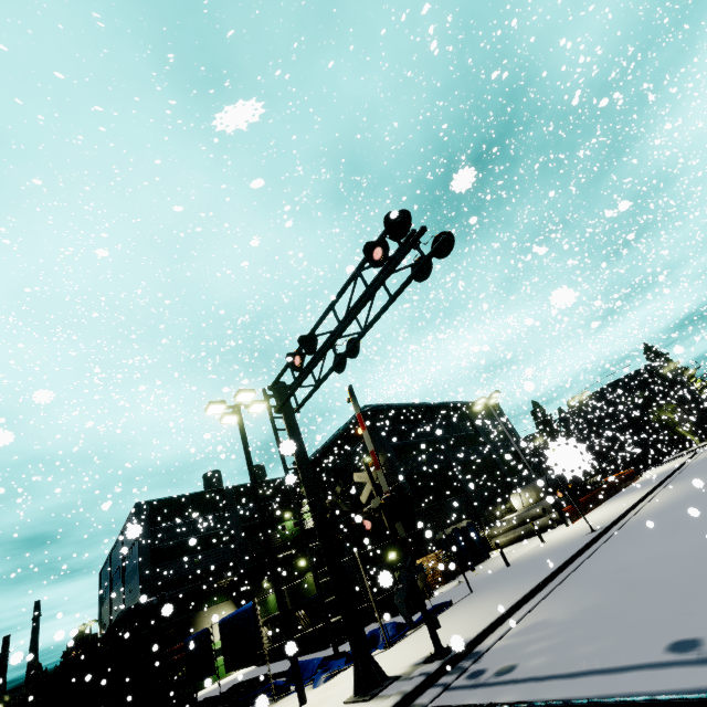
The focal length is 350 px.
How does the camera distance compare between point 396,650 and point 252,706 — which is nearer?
point 396,650

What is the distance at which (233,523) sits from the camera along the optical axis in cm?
3562

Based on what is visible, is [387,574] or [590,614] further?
[590,614]

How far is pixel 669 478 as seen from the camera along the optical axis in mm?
25906

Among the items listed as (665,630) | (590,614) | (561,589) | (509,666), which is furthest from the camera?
(561,589)

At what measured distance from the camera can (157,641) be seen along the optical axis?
89.5 feet

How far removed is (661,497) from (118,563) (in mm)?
47764

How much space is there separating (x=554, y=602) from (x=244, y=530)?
32825 mm

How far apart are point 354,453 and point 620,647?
1155 inches

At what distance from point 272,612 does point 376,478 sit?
25535 millimetres

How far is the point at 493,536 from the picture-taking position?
31172mm

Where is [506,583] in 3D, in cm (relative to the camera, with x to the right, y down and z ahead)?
(602, 906, 1391)

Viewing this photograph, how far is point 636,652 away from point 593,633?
1559mm

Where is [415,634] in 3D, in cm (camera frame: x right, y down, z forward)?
(217, 977, 1229)

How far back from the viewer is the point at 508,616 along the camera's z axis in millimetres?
10062

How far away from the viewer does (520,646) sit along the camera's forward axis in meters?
7.92

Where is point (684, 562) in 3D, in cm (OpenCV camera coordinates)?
(795, 503, 849)

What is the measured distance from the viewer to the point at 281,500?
132 feet

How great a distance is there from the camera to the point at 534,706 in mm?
4660

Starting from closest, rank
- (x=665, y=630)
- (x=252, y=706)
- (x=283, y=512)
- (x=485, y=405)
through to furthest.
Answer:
(x=665, y=630)
(x=252, y=706)
(x=283, y=512)
(x=485, y=405)

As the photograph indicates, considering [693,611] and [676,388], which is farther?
[676,388]

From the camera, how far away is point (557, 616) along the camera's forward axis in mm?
8727

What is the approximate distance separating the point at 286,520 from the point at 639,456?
50.3 metres
